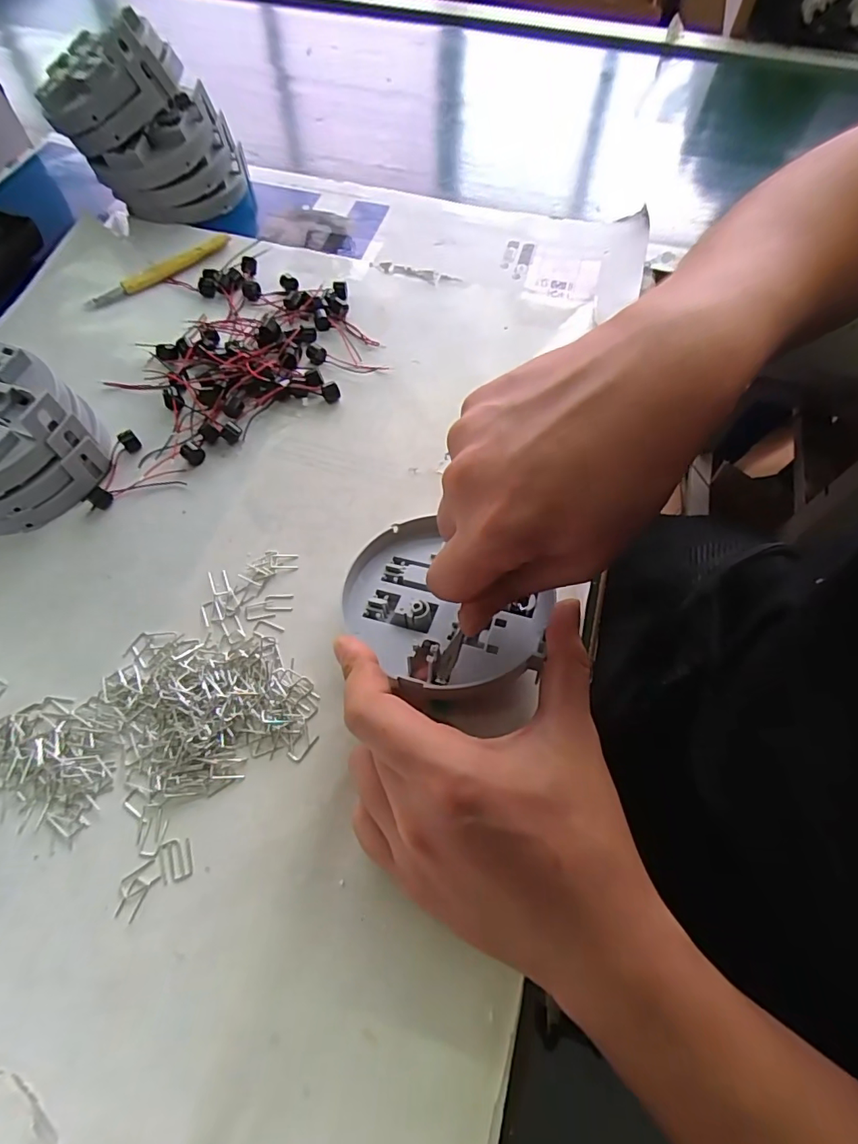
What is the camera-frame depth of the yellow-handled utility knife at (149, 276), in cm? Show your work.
Edges: (88, 309), (230, 238)
Actual span parallel to the image plane: about 12.2 cm
Span in pixels = sqrt((230 - 88)^2 + (309 - 238)^2) = 159 px
Focal length: about 510 px
Distance = focal length * actual span / span in pixels = 510 * 12.2 / 159 = 39.1 cm
